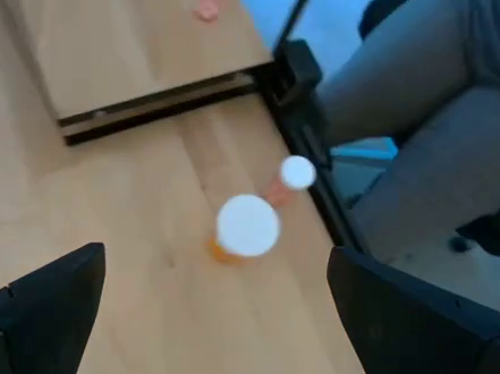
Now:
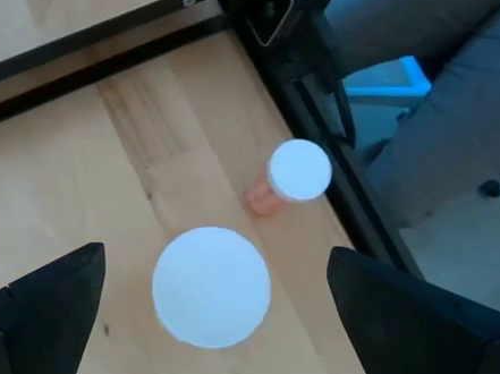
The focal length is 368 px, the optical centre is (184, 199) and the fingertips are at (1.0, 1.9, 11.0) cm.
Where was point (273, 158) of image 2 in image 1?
[283, 164]
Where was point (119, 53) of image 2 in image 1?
[188, 100]
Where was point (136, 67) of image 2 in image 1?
[198, 109]
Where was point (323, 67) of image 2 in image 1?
[315, 122]
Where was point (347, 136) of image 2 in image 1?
[328, 164]
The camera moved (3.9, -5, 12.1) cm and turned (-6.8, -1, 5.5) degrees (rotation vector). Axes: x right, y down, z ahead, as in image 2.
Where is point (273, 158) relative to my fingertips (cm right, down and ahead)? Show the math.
Match in image 1: (283, 164)
Lens distortion: small
With the camera's turn undone = (283, 164) rotated by (6.8, 1, -5.5) degrees = (286, 109)
Parallax in y = 109 − 158 = -49 px
Pixels from centre = 109 − 199 = -90 px
Depth = (focal length × move down − pixels from centre × move ahead) ÷ parallax = (368 × (-5) − (-90) × 12.1) ÷ (-49) = (-1840 − (-1089)) ÷ (-49) = -751 ÷ (-49) = 15.3 cm
Right of the camera = (x − centre x) × depth ÷ focal length = (273 − 184) × 15.3 ÷ 368 = 3.7 cm
Down from the camera = (y − centre y) × depth ÷ focal length = (158 − 199) × 15.3 ÷ 368 = -1.7 cm
From the fingertips = (right, down, depth) − fingertips = (3.7, -1.7, 15.3) − (1.0, 1.9, 11.0) = (2.7, -3.6, 4.3) cm
Between the fingers? no
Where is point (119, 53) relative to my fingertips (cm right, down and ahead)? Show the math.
Match in image 1: (188, 100)
Lens distortion: small
With the camera's turn undone = (188, 100) rotated by (6.8, 1, -5.5) degrees = (183, 51)
Parallax in x = 183 − 119 = 64 px
Pixels from centre = 183 − 184 = -1 px
Depth = (focal length × move right − pixels from centre × move ahead) ÷ parallax = (368 × 3.9 − (-1) × 12.1) ÷ 64 = (1435.2 − (-12.1)) ÷ 64 = 1447.3 ÷ 64 = 22.6 cm
Right of the camera = (x − centre x) × depth ÷ focal length = (119 − 184) × 22.6 ÷ 368 = -4.0 cm
Down from the camera = (y − centre y) × depth ÷ focal length = (53 − 199) × 22.6 ÷ 368 = -9.0 cm
From the fingertips = (right, down, depth) − fingertips = (-4.0, -9.0, 22.6) − (1.0, 1.9, 11.0) = (-5.0, -10.9, 11.6) cm
Between the fingers? no
